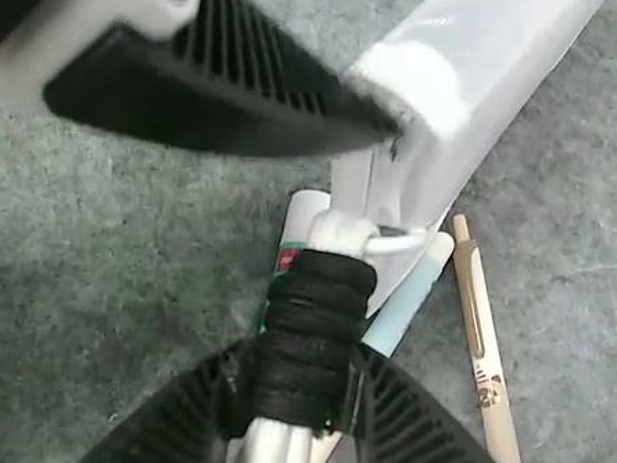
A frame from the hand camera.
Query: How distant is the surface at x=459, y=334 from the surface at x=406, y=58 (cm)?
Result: 13.3
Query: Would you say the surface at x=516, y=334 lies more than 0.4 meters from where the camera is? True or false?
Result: False
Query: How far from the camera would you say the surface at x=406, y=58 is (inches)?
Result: 5.7
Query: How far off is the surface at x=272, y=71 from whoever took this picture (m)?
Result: 0.108
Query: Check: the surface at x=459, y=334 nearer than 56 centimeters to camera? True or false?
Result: True
